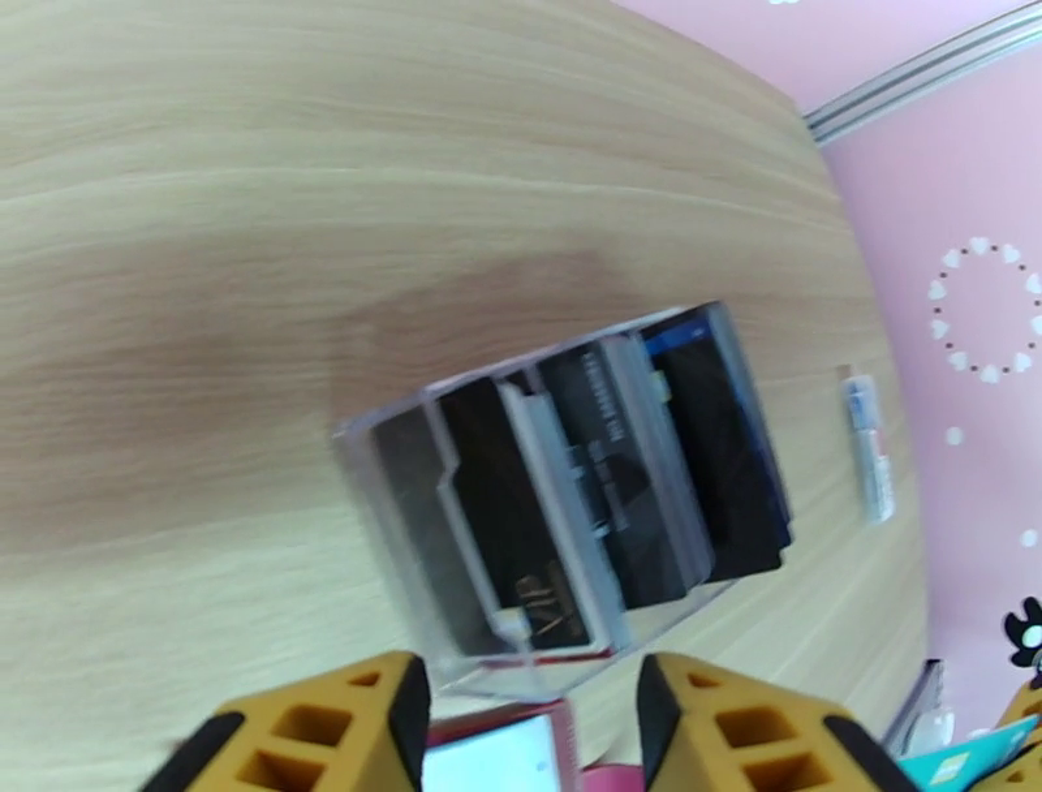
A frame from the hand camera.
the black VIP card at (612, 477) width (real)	20mm.
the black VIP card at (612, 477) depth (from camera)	163mm.
